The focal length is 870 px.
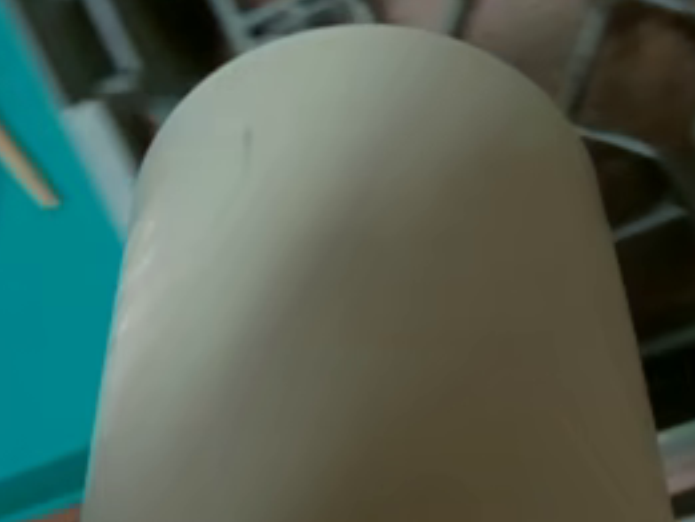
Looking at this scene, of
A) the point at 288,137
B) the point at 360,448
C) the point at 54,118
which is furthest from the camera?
the point at 54,118

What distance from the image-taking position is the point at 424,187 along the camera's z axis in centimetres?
8.8

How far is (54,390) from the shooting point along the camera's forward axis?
1.046ft

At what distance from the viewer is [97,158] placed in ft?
0.588

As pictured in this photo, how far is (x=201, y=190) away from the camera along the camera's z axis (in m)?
0.094

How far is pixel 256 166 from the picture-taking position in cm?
9.2

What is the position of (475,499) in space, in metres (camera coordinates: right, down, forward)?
(0.011, 0.020, 0.069)

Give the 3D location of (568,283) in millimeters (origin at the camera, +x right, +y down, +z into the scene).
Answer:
(23, 2, 89)

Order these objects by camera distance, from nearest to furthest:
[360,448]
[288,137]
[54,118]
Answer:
1. [360,448]
2. [288,137]
3. [54,118]

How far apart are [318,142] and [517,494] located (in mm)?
42

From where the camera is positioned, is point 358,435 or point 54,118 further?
point 54,118

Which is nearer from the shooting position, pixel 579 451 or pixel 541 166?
pixel 579 451

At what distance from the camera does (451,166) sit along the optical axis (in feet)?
0.298

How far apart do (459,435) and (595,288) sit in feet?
0.094

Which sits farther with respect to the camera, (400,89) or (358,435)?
(400,89)

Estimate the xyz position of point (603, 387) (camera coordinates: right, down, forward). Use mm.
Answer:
(25, 12, 83)

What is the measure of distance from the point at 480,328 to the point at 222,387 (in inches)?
0.95

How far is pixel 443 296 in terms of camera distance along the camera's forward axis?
0.264 feet

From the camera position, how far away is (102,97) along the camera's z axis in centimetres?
18.1

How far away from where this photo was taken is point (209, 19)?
252 mm

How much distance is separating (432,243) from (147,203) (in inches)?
1.43

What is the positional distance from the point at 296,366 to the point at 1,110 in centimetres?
24.9

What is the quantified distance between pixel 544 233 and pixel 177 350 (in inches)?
1.56
